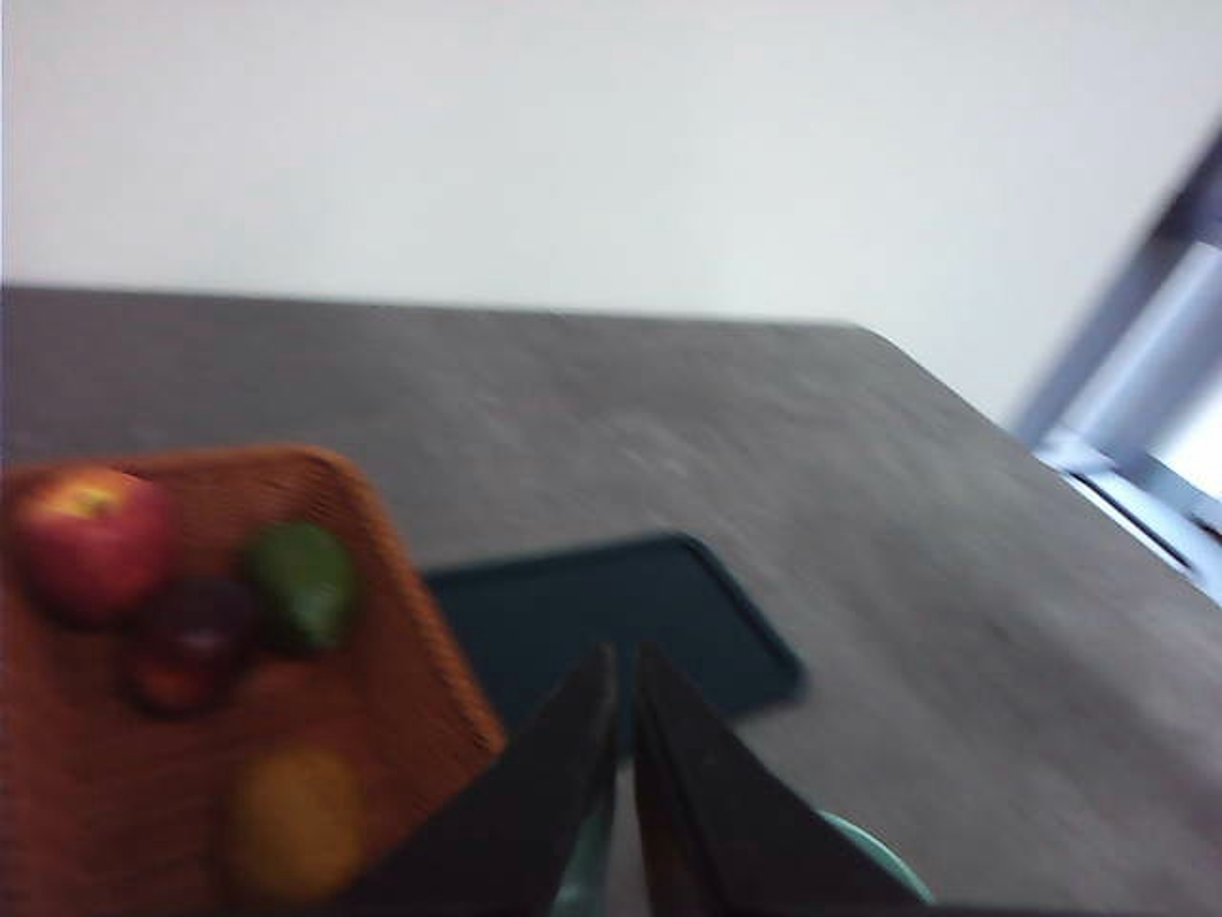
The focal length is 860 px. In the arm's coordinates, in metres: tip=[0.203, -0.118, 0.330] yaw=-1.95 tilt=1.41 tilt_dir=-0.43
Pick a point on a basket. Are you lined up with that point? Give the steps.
Basket: at (111, 791)
Going straight down, the gripper lands: below the picture
Gap right in the picture ≈ -0.149 m
Gap up in the picture ≈ 0.165 m
Picture right, in the arm's axes = (cos(yaw), sin(yaw)) = (cos(-1.95), sin(-1.95)) = (-0.370, -0.929)
Picture up, in the arm's axes = (-sin(yaw), cos(yaw)) = (0.929, -0.370)
Move = gap right × picture right + gap up × picture up = -0.149 × (-0.370, -0.929) + 0.165 × (0.929, -0.370) = (0.208, 0.077) m
Target = tip + move = (0.203, -0.118) + (0.208, 0.077) = (0.411, -0.041) m
Distance to move = √(0.208² + 0.077²) = 0.222 m
Lined up (within 0.02 m)? 0.222 ≥ 0.02, so no
